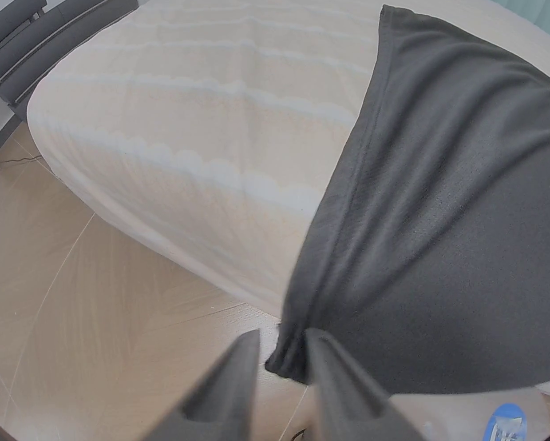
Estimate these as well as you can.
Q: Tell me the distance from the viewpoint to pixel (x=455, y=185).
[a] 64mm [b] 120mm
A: b
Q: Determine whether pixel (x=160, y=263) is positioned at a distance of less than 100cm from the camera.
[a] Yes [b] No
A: a
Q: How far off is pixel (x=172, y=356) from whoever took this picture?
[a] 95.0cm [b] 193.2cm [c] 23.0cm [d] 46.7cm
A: d
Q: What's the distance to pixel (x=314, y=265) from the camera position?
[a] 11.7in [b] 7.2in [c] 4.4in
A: c
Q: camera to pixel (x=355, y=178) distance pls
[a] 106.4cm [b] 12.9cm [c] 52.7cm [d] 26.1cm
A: b
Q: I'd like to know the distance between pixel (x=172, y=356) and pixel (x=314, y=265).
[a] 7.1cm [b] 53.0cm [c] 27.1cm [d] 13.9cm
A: b
